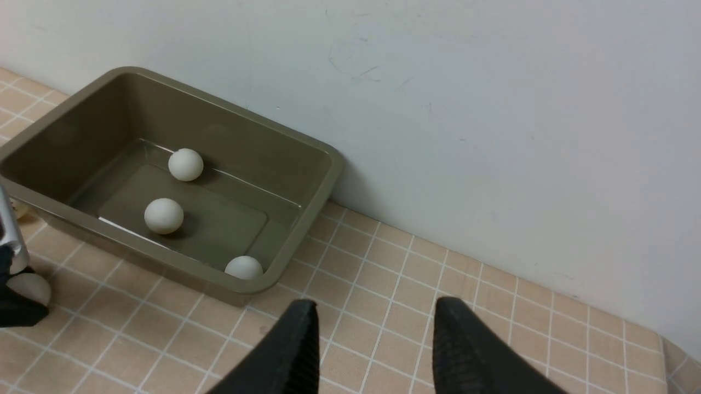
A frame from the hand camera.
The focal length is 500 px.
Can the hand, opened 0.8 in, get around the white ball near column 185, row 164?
no
